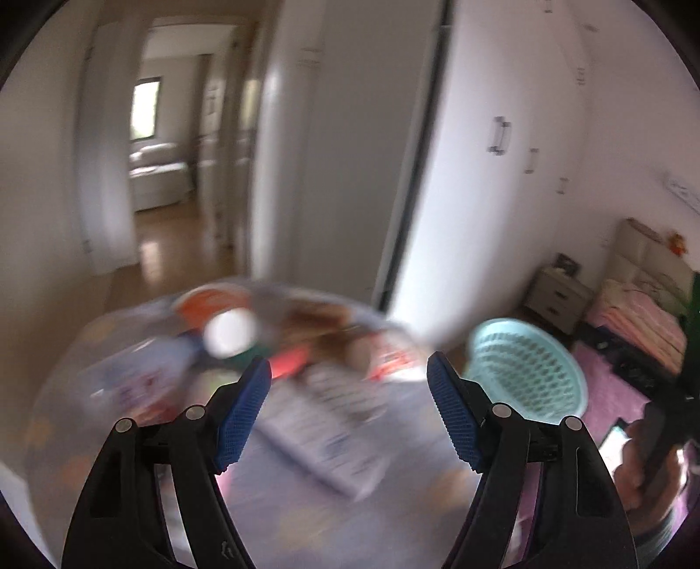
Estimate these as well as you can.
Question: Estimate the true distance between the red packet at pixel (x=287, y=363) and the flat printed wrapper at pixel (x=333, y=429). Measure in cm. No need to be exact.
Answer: 8 centimetres

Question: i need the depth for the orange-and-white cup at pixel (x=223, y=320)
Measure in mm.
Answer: 251 millimetres

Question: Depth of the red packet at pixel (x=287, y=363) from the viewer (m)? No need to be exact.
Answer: 0.26 metres

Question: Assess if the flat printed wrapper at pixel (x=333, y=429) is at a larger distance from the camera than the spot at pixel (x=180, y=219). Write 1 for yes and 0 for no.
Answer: 0

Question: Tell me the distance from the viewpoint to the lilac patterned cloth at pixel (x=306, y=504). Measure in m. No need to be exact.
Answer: 0.17 metres

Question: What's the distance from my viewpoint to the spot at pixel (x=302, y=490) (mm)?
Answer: 185 millimetres

